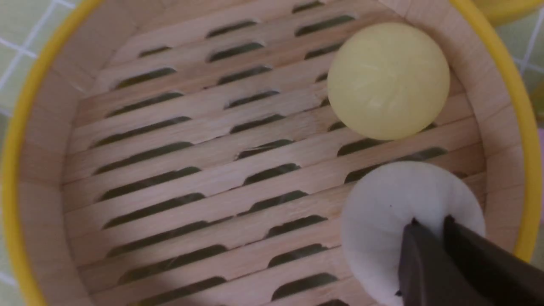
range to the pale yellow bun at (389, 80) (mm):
167
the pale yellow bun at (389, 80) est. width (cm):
5.5
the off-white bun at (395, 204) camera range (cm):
11.8
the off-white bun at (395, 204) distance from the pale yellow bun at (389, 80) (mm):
70
